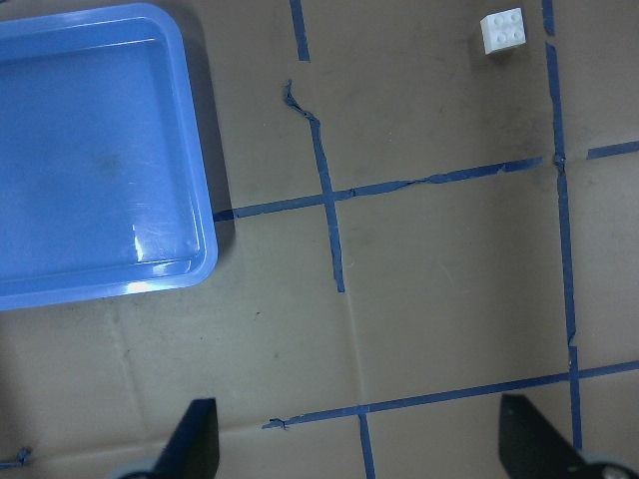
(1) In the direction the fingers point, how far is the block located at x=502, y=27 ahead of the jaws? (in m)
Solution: Roughly 0.285 metres.
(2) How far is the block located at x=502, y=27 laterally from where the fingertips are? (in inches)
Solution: Estimate: 6.0 inches to the right.
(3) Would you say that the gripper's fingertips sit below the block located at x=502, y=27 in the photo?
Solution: Yes.
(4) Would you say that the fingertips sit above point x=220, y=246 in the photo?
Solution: No.
